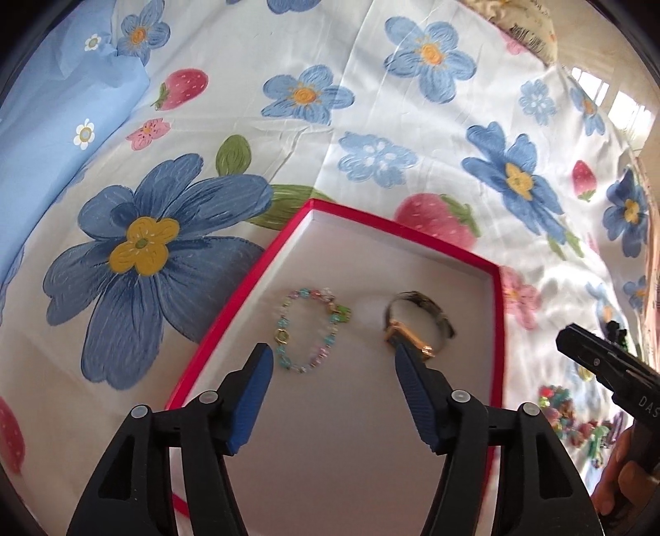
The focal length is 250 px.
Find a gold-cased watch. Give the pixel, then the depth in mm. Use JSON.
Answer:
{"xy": [429, 307], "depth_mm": 213}

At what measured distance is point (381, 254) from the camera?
9.63 inches

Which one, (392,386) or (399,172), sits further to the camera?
(399,172)

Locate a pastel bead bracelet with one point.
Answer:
(283, 336)

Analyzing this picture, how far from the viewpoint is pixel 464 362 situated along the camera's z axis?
187 mm

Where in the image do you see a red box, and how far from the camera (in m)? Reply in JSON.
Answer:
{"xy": [247, 284], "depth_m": 0.186}

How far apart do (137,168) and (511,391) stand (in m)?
0.510

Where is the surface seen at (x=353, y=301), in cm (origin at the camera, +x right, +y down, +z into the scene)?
(1.6, 1.6, 21.4)

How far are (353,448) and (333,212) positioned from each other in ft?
0.710

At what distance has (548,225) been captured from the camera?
13.73 inches

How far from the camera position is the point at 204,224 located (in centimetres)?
22.5

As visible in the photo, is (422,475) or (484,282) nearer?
(422,475)

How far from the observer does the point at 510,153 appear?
37.8 centimetres

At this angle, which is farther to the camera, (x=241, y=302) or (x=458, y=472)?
(x=241, y=302)

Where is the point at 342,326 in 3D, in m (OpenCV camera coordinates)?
(0.007, 0.034, 0.199)

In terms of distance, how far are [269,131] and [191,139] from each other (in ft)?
0.388

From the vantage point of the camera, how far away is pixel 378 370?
0.593 ft

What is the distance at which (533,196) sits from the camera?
0.381m

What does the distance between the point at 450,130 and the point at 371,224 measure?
0.300m

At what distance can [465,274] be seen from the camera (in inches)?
9.41
